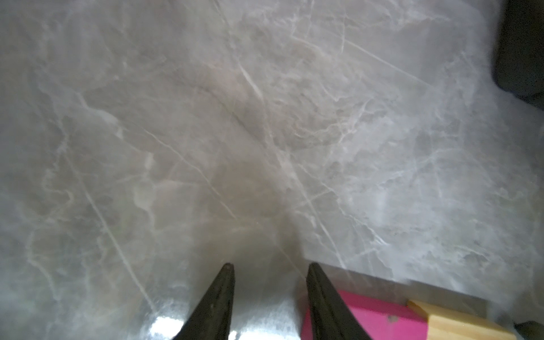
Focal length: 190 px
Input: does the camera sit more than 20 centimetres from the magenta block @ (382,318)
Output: no
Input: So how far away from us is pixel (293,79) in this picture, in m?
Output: 0.109
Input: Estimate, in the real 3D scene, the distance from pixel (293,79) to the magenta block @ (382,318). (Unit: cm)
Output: 12.6
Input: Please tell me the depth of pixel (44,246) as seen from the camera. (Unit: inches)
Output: 3.4
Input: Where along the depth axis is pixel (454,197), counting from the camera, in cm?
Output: 12.2
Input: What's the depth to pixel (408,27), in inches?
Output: 4.9
